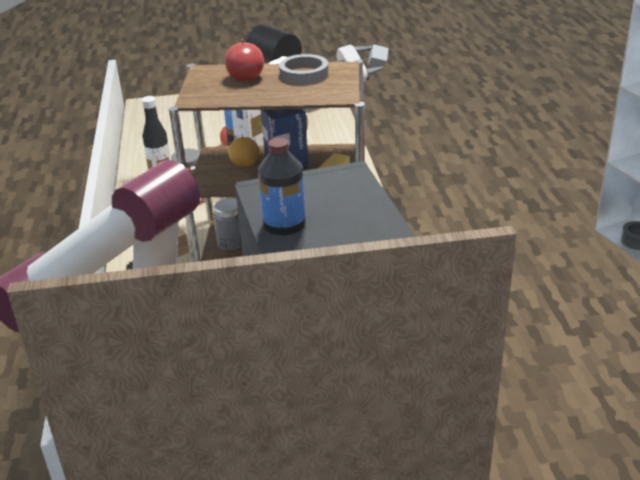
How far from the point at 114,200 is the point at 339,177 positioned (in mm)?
409

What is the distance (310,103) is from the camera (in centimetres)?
155.0

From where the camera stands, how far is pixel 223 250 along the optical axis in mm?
1829

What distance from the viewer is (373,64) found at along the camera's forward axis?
8.136 feet

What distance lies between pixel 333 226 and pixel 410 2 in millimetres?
4018

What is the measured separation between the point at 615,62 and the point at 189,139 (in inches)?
106.59

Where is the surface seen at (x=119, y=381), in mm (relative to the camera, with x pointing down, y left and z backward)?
(199, 283, -1176)

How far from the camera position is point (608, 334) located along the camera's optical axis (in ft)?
8.163

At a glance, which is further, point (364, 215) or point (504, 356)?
point (504, 356)

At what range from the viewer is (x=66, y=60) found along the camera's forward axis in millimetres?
4500

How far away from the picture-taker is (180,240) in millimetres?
1811

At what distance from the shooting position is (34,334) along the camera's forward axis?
3.642 feet

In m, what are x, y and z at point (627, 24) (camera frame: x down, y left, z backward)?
(-1.193, -1.702, -4.618)

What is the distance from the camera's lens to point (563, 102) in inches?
150.56

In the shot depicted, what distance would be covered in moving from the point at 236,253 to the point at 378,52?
938mm

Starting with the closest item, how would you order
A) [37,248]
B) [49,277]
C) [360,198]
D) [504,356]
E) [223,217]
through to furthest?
[49,277], [360,198], [223,217], [504,356], [37,248]
